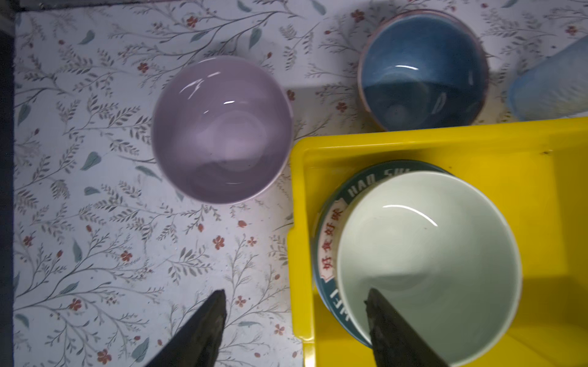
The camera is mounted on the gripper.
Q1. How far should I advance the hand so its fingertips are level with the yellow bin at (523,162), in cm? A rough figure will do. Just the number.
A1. 20

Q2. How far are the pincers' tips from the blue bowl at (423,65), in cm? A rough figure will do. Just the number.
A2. 32

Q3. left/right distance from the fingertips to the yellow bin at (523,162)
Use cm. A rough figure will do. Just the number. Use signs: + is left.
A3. -32

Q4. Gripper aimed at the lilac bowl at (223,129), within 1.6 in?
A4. No

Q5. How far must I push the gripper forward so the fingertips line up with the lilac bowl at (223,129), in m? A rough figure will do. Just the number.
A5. 0.23

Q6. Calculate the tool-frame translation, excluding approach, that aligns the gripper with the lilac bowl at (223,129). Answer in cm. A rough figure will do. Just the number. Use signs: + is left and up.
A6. [10, 2]

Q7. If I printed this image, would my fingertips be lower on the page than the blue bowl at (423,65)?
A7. Yes

